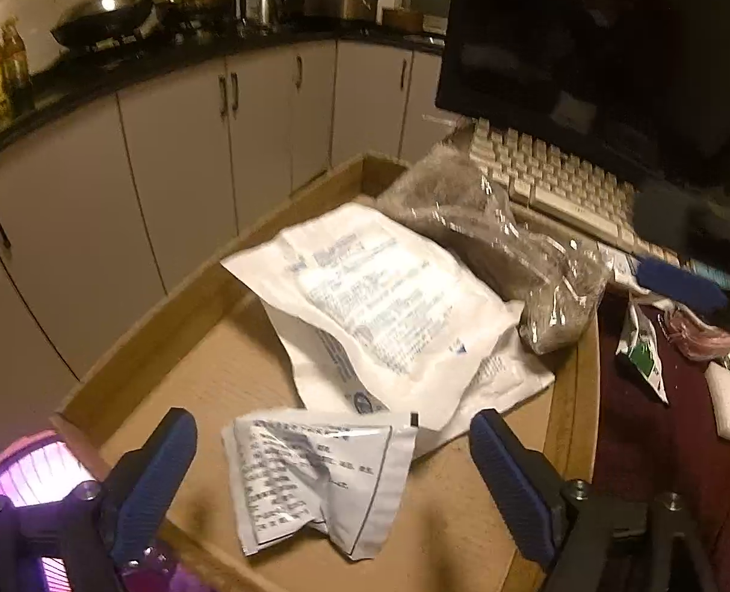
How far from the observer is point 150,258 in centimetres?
89.5

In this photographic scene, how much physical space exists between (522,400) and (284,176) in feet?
4.69

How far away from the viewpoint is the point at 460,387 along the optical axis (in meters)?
0.15

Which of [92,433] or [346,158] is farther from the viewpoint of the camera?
[346,158]

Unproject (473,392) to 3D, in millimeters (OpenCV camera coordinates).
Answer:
(54, 47, 174)

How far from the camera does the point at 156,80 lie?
0.67m

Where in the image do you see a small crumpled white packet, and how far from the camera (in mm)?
(317, 481), 125 mm

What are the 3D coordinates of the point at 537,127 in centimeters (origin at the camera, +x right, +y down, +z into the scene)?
(21.6, -20.7, 38.7)

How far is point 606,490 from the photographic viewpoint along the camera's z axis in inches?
6.11

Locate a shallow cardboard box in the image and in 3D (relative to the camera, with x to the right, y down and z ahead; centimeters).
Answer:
(573, 398), at (11.5, 5.4, 17.3)

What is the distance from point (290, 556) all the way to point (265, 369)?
95mm

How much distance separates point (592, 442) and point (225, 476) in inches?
6.53

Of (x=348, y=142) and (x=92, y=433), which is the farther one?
(x=348, y=142)

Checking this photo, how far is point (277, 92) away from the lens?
1.15m

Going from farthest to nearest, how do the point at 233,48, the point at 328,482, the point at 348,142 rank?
the point at 348,142 → the point at 233,48 → the point at 328,482

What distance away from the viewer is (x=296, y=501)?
0.386 feet

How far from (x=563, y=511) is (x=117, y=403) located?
177 mm

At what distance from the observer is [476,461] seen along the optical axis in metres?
0.11

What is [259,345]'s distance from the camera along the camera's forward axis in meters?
0.19

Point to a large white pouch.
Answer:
[383, 313]
